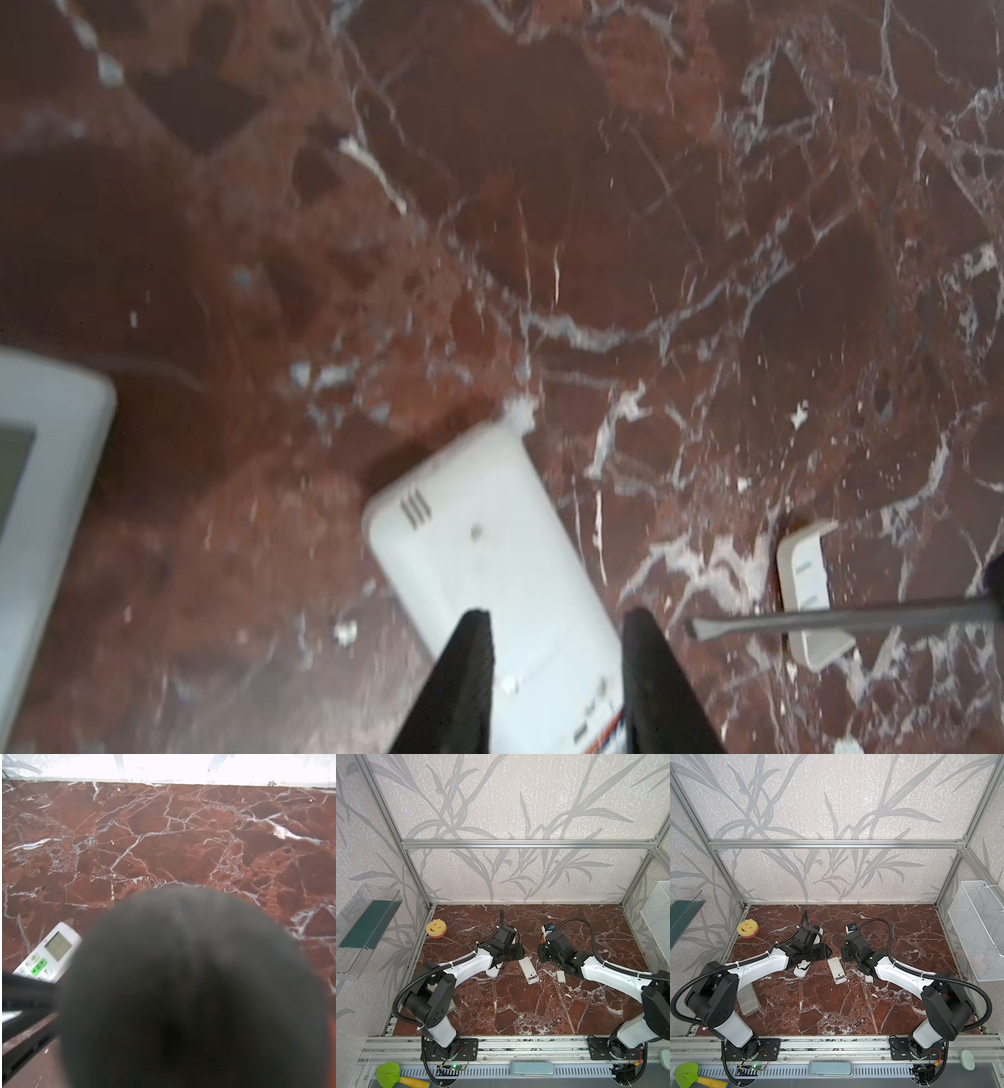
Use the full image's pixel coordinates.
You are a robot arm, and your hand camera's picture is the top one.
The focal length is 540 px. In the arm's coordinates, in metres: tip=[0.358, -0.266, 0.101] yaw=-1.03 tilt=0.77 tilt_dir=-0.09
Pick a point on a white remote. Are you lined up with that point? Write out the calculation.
White remote: at (491, 546)
Where the gripper would land if lowered straight down: (423, 551)
Gap right in the image: about 0.022 m
Gap up in the image: about -0.002 m
Image right, in the arm's axes = (cos(yaw), sin(yaw)) = (cos(-1.03), sin(-1.03)) = (0.515, -0.857)
Image up, in the arm's axes = (-sin(yaw), cos(yaw)) = (0.857, 0.515)
Move = gap right * image right + gap up * image up = 0.022 * (0.515, -0.857) + (-0.002) * (0.857, 0.515) = (0.010, -0.020) m
New position = tip + move = (0.358, -0.266) + (0.010, -0.020) = (0.368, -0.286) m
Distance to move = sqrt(0.010^2 + (-0.020)^2) = 0.022 m
Lined up (within 0.02 m)? 0.022 >= 0.02, so no
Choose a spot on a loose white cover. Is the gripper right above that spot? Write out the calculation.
Loose white cover: at (803, 571)
Where the gripper would land if lowered straight down: (423, 551)
Gap right in the image: about 0.186 m
Gap up in the image: about -0.034 m
Image right, in the arm's axes = (cos(yaw), sin(yaw)) = (cos(-1.03), sin(-1.03)) = (0.515, -0.857)
Image up, in the arm's axes = (-sin(yaw), cos(yaw)) = (0.857, 0.515)
Move = gap right * image right + gap up * image up = 0.186 * (0.515, -0.857) + (-0.034) * (0.857, 0.515) = (0.067, -0.177) m
New position = tip + move = (0.358, -0.266) + (0.067, -0.177) = (0.425, -0.443) m
Distance to move = sqrt(0.067^2 + (-0.177)^2) = 0.189 m
Lined up (within 0.02 m)? 0.189 >= 0.02, so no
